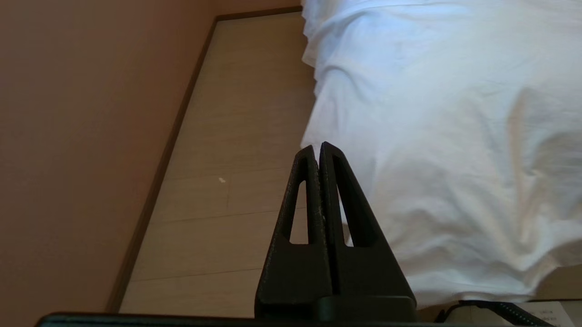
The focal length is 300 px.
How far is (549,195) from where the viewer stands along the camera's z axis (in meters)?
0.38

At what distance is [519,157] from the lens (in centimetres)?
36.6

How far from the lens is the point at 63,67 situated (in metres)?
0.70

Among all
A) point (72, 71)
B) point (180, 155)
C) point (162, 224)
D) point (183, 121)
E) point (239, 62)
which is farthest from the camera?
point (239, 62)

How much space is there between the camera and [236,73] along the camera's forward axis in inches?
65.20

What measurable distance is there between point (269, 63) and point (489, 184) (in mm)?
1522

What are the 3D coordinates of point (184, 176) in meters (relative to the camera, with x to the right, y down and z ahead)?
(-0.406, 0.040, 1.128)

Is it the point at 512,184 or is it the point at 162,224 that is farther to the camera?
the point at 162,224

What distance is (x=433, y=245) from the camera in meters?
0.40

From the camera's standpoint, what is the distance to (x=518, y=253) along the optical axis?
364 millimetres

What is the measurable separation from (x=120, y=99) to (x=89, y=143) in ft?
0.71

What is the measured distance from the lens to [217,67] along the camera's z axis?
68.13 inches

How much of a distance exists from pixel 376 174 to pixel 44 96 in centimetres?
70.8

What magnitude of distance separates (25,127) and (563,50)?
0.90 m

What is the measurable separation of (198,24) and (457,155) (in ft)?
5.90

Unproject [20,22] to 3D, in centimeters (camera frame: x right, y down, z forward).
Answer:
(-55.1, -29.3, 60.2)

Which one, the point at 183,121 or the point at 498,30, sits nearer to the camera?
the point at 498,30

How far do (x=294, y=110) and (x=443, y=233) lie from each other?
1042 mm

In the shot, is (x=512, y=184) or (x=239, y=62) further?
(x=239, y=62)

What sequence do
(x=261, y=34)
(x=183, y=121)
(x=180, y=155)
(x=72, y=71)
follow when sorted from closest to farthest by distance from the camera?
(x=72, y=71)
(x=180, y=155)
(x=183, y=121)
(x=261, y=34)

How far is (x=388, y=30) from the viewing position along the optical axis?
51.4cm

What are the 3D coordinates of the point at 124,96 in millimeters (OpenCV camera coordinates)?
(-532, -221, 942)

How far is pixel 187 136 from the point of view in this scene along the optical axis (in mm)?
1301
